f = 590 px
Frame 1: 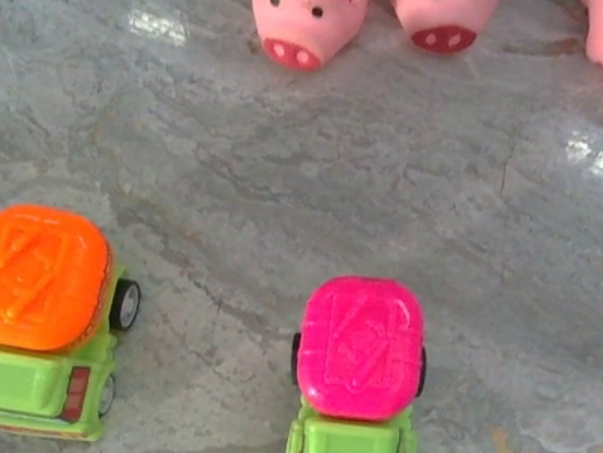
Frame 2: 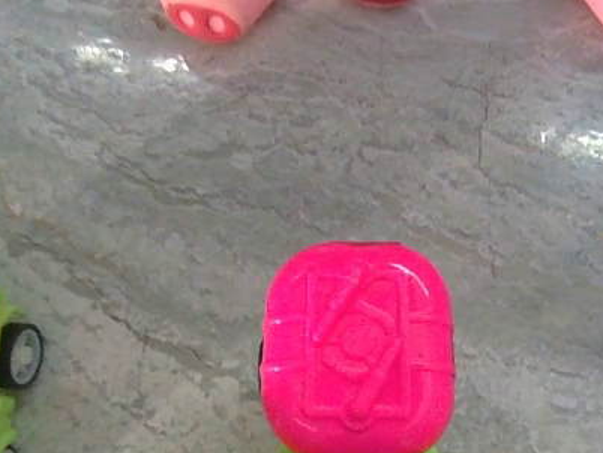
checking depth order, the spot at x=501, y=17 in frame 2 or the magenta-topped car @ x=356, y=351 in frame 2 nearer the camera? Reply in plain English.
Looks like the magenta-topped car @ x=356, y=351 in frame 2.
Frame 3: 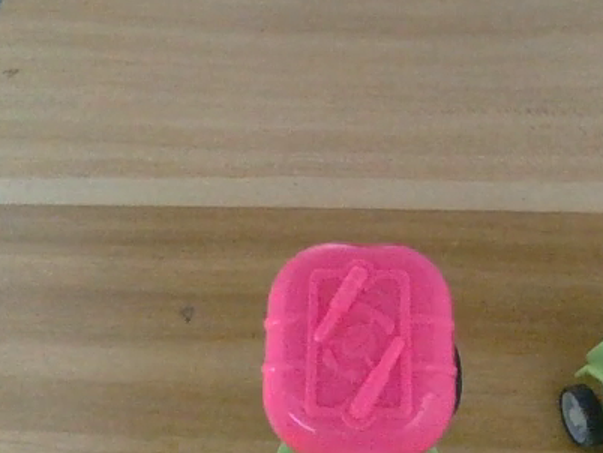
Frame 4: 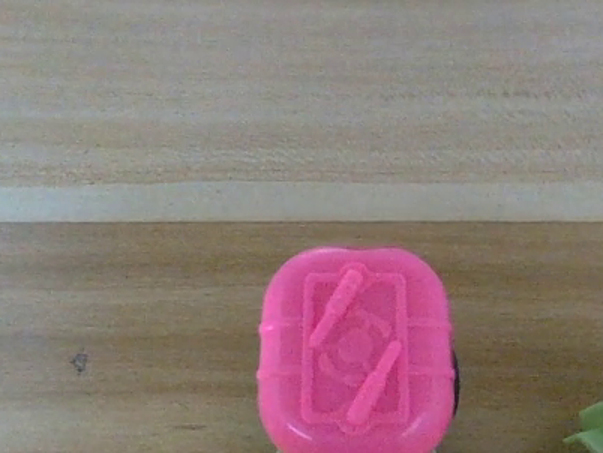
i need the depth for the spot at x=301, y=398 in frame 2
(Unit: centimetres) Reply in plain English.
Close to 7.1 centimetres.
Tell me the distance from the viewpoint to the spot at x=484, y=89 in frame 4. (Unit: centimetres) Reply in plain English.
It's about 13.7 centimetres away.
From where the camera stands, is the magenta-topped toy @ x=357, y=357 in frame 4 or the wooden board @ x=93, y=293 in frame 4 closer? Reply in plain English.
The nearer one is the magenta-topped toy.
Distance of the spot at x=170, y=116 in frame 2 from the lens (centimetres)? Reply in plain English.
About 13.8 centimetres.
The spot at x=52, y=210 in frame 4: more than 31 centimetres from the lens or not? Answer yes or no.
no
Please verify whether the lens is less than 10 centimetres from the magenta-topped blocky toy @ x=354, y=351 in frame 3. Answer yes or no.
yes
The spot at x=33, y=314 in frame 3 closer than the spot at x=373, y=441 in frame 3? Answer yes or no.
no
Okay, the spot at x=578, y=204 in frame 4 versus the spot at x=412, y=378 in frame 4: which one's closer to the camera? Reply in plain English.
Going with the spot at x=412, y=378 in frame 4.
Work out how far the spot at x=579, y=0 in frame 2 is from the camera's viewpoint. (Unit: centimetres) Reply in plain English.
It's 14.4 centimetres away.
